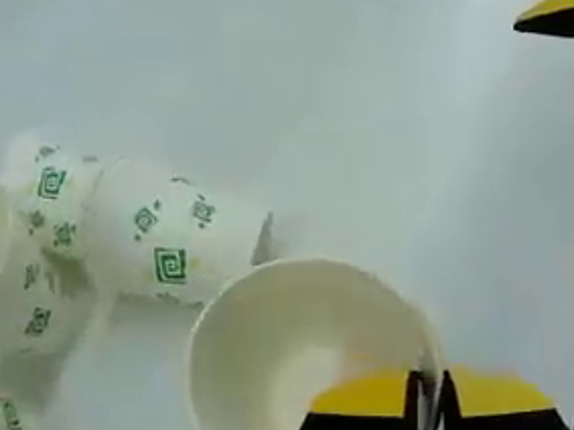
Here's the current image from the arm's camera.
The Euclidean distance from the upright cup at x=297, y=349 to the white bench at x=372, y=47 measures 29cm.
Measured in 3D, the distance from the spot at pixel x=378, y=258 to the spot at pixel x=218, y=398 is 14cm.
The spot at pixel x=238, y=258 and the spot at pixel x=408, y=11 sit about 31cm from each other.
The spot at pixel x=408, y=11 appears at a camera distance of 37cm.
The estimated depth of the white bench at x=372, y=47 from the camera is 34cm.
